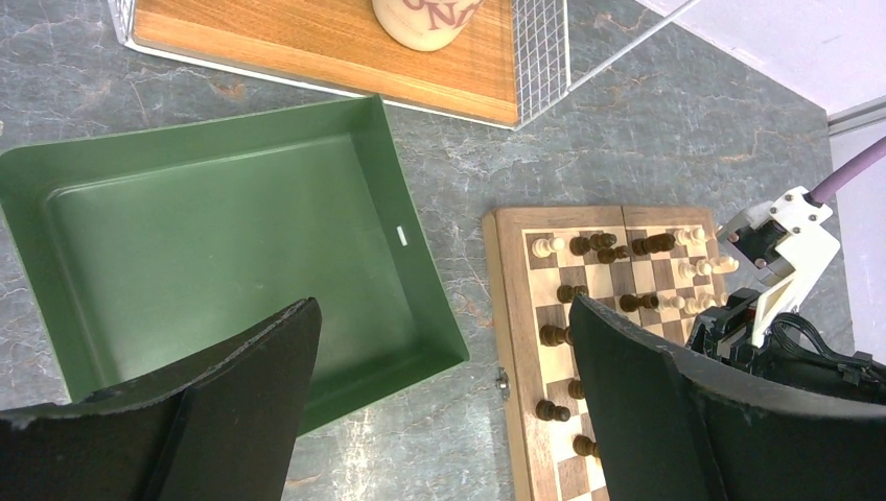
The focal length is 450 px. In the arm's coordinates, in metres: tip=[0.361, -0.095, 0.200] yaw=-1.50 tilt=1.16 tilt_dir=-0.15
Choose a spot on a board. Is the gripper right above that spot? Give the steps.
Board: pixel (558, 475)
Going straight down, the gripper lands at: (325, 334)
Error right in the picture: about 0.182 m
Error up in the picture: about -0.106 m
Picture right, in the arm's axes = (cos(yaw), sin(yaw)) = (cos(-1.50), sin(-1.50)) = (0.071, -0.997)
Picture up, in the arm's axes = (-sin(yaw), cos(yaw)) = (0.997, 0.071)
Move = error right * picture right + error up * picture up = 0.182 * (0.071, -0.997) + (-0.106) * (0.997, 0.071) = (-0.093, -0.189) m
Target = tip + move = (0.361, -0.095) + (-0.093, -0.189) = (0.268, -0.284) m
Length of the move = sqrt((-0.093)^2 + (-0.189)^2) = 0.211 m
Lined up (within 0.02 m)? 0.211 >= 0.02, so no
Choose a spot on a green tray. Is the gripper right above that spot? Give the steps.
Green tray: pixel (186, 224)
Going straight down, the gripper lands at: (325, 334)
Error right in the picture: about -0.092 m
Error up in the picture: about 0.066 m
Picture right, in the arm's axes = (cos(yaw), sin(yaw)) = (cos(-1.50), sin(-1.50)) = (0.071, -0.997)
Picture up, in the arm's axes = (-sin(yaw), cos(yaw)) = (0.997, 0.071)
Move = error right * picture right + error up * picture up = -0.092 * (0.071, -0.997) + 0.066 * (0.997, 0.071) = (0.059, 0.096) m
Target = tip + move = (0.361, -0.095) + (0.059, 0.096) = (0.420, 0.001) m
Length of the move = sqrt(0.059^2 + 0.096^2) = 0.113 m
Lined up (within 0.02 m)? 0.113 >= 0.02, so no
